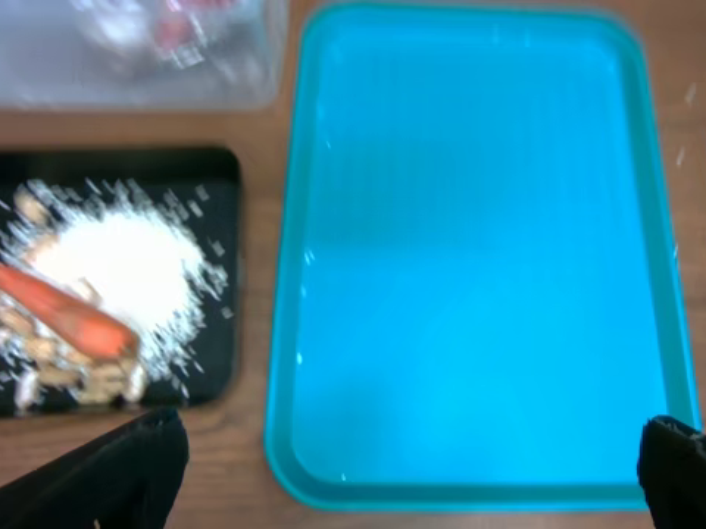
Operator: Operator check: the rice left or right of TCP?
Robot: From the hand's current position, the rice is to the left.
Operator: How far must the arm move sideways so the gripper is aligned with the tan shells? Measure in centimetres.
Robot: Lining my fingers up with the tan shells takes a sideways move of 23.9 centimetres to the left.
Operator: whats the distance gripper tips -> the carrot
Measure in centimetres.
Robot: Distance from the claw tips to the carrot is estimated at 30.8 centimetres.
